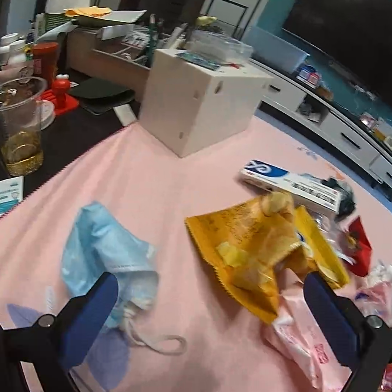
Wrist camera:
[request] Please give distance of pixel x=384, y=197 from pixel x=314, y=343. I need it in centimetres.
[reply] 234.2 cm.
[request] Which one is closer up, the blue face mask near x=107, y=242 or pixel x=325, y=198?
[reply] The blue face mask near x=107, y=242.
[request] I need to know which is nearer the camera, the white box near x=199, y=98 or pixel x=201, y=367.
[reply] Pixel x=201, y=367.
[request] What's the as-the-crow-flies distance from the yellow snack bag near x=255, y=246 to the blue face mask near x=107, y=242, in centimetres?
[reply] 11.5 cm.
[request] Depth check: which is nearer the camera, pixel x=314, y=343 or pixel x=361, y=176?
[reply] Pixel x=314, y=343.
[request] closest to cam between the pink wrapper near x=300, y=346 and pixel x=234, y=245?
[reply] The pink wrapper near x=300, y=346.
